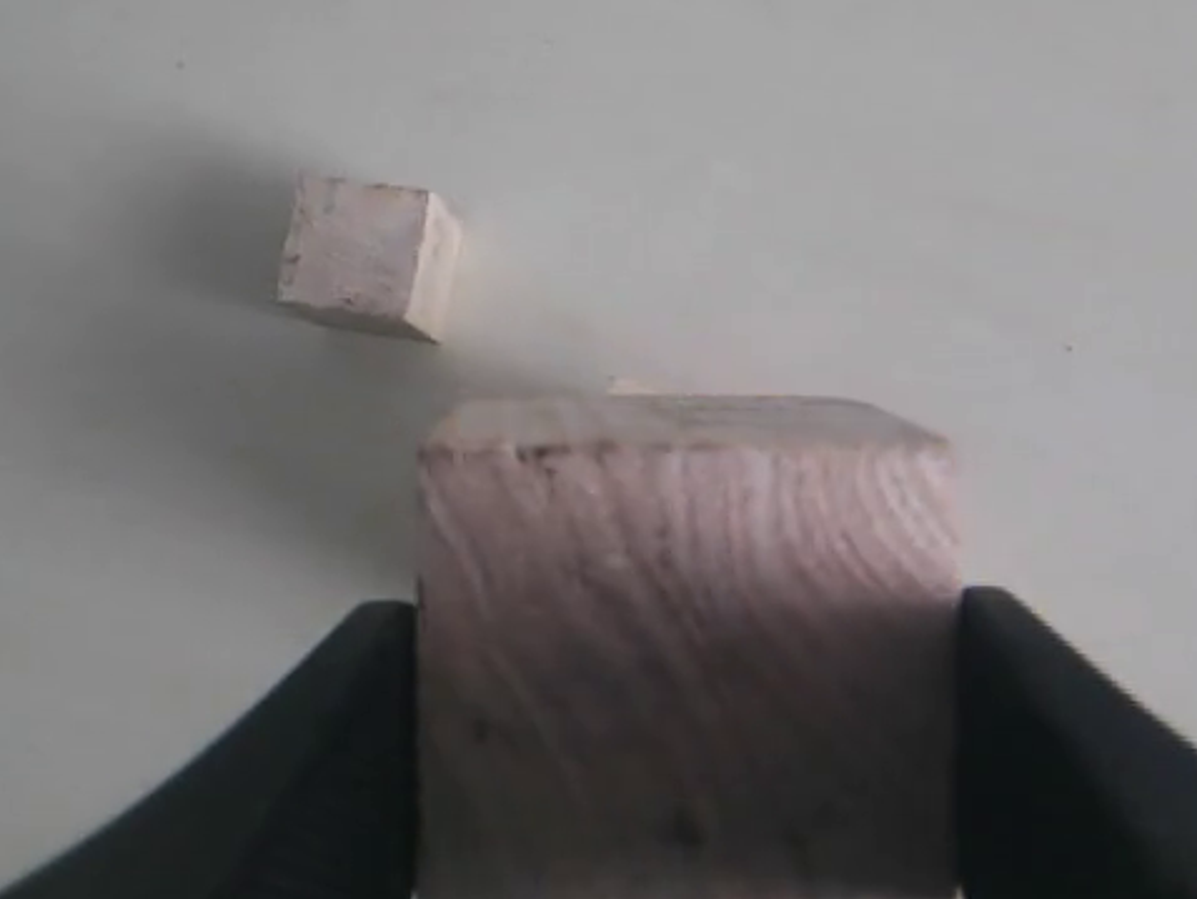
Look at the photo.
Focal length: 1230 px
**Question:** What width must the gripper clear to close on the tiny cube near <374, 249>?
A. 34 mm
B. 50 mm
**Answer:** B.

**Question:** Report the depth value at the tiny cube near <374, 249>.
A. 244 mm
B. 352 mm
**Answer:** B.

